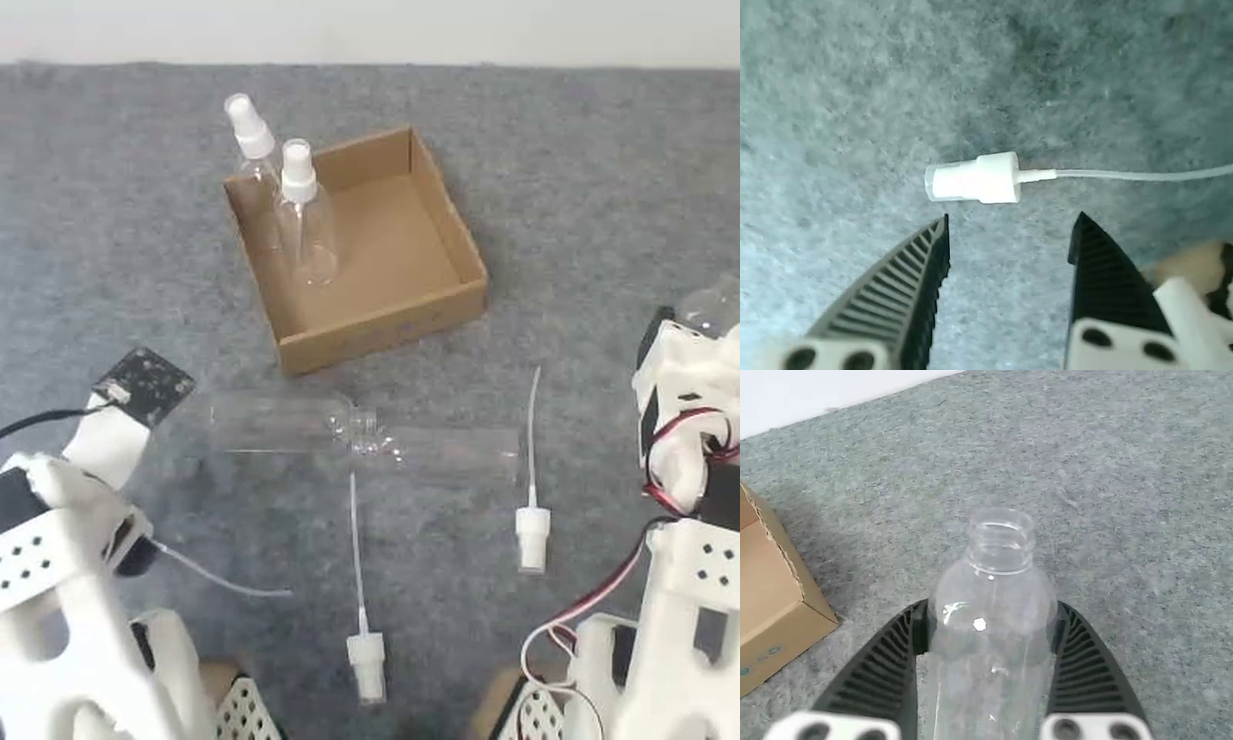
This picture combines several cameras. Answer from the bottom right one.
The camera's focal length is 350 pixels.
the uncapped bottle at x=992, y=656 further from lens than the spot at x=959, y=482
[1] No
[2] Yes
[1]
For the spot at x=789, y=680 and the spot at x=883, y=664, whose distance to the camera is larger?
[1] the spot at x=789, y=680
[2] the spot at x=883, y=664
[1]
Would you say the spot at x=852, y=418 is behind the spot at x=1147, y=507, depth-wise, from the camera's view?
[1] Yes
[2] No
[1]
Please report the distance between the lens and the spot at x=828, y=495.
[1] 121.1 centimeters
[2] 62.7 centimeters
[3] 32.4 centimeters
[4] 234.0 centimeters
[3]
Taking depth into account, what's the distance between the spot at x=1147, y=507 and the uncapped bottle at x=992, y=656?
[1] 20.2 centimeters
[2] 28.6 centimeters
[1]
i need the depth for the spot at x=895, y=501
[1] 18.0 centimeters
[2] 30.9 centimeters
[2]
